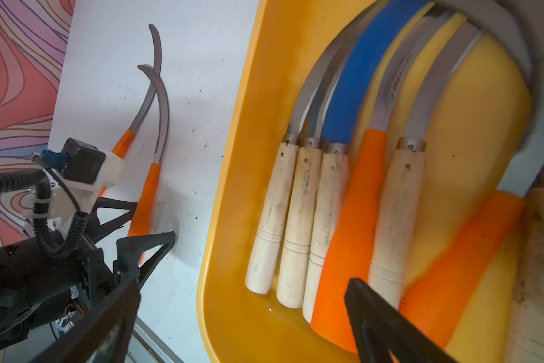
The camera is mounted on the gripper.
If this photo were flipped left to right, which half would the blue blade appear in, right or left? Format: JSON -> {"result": "left"}
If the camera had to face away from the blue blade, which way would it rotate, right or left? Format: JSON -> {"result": "left"}
